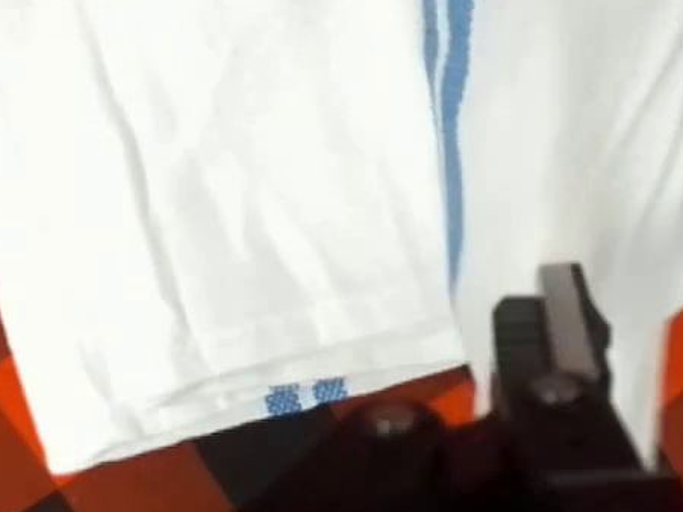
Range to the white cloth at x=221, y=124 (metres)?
It's about 0.329 m away.
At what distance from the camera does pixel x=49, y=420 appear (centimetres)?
34.1 cm or so.
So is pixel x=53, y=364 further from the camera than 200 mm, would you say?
Yes.
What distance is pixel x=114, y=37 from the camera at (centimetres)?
Roughly 32.6 cm from the viewpoint.
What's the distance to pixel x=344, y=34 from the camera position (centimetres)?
Pixel x=344, y=34 sits about 32.5 cm away.
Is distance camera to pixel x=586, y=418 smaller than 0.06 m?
No.
